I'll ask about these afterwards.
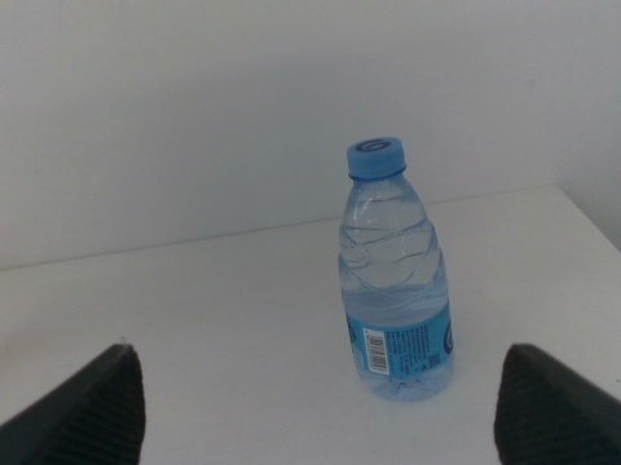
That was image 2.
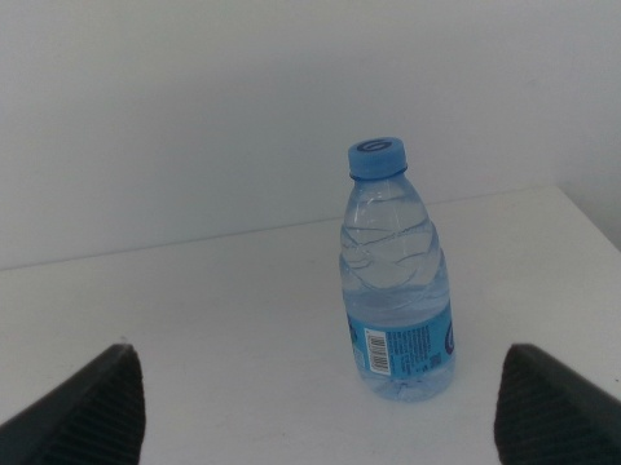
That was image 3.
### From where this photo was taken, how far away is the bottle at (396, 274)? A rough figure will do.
About 335 mm

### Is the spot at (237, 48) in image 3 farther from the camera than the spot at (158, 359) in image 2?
Yes

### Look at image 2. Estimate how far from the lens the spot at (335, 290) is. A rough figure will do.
About 511 mm

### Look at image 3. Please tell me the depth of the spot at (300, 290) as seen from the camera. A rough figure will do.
About 521 mm

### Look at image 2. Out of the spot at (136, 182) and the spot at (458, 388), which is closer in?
The spot at (458, 388)

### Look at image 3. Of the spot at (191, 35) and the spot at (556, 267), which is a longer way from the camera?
The spot at (191, 35)

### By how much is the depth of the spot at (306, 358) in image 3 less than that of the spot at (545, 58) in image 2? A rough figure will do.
135 mm

